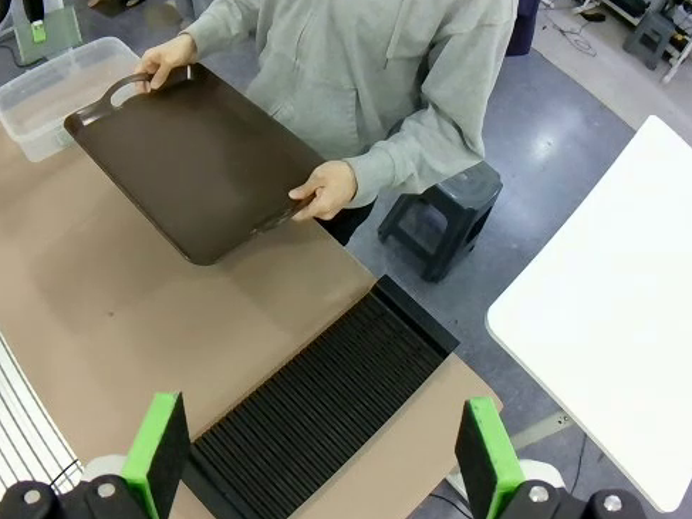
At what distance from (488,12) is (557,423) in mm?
873

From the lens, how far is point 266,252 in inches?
36.15

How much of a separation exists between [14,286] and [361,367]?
2.074ft

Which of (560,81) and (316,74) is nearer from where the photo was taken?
(316,74)

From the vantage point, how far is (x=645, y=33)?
3.37 metres

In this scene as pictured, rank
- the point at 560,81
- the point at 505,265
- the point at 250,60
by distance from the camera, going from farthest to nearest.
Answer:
the point at 560,81
the point at 250,60
the point at 505,265

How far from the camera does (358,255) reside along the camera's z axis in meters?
2.03

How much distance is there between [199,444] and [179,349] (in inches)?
6.54

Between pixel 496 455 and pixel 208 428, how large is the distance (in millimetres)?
706

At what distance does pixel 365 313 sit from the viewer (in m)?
0.87

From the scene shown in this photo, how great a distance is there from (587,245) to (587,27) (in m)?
3.43

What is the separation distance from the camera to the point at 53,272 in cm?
81.7

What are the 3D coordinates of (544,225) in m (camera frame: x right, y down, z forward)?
(0.946, -0.162, 2.312)

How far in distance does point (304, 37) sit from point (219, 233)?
1.203 feet

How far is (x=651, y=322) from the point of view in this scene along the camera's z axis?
3.327 ft

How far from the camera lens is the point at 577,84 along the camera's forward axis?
3.05m

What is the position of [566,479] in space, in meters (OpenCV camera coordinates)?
(0.837, 0.820, 1.684)

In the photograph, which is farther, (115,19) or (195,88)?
(115,19)

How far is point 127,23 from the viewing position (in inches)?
98.74

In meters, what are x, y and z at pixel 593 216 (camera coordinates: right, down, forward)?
(0.599, -0.103, 1.142)

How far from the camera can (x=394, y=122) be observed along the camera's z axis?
898 millimetres

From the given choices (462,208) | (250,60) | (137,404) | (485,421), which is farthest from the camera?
(250,60)

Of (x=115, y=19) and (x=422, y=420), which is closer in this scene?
(x=422, y=420)
